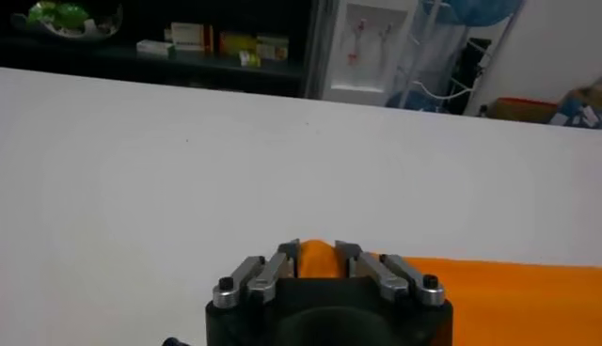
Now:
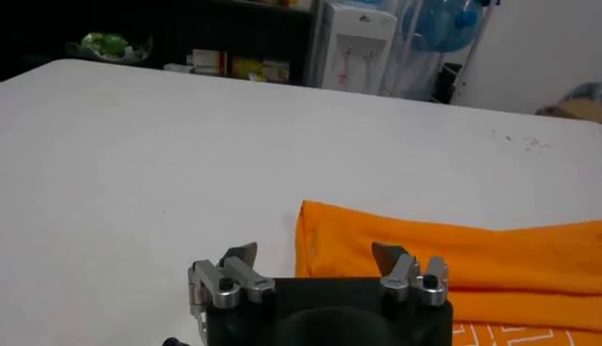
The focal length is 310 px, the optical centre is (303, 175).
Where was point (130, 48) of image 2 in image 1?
[92, 22]
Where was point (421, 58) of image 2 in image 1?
[445, 32]
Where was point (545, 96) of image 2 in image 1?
[580, 76]
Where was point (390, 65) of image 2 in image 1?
[406, 41]
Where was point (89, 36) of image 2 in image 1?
[38, 5]
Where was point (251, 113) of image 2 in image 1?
[230, 170]
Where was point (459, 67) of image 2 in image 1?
[488, 43]
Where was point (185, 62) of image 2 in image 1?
[163, 38]
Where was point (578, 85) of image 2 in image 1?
out of view
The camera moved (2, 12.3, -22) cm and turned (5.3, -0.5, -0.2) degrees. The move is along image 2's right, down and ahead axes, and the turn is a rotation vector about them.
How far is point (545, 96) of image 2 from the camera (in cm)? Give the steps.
Match in image 1: (580, 76)
Lens distortion: small
Without the rotation = (580, 76) rotated by (-5.3, 0.5, 0.2) degrees = (578, 107)
Shift in x = 578 − 545 = 33 px
Pixels from centre = 578 − 303 = 275 px
Depth = (focal length × move right − pixels from centre × move ahead) ÷ shift = (310 × 2 − 275 × (-22)) ÷ 33 = (620 − (-6050)) ÷ 33 = 6670 ÷ 33 = 202.1 cm
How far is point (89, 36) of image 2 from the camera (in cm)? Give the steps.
Match in image 1: (38, 5)
Lens distortion: small
Without the rotation = (38, 5) rotated by (-5.3, 0.5, 0.2) degrees = (55, 41)
Shift in x = 55 − 89 = -34 px
Pixels from centre = 55 − 303 = -248 px
Depth = (focal length × move right − pixels from centre × move ahead) ÷ shift = (310 × 2 − (-248) × (-22)) ÷ (-34) = (620 − 5456) ÷ (-34) = -4836 ÷ (-34) = 142.2 cm
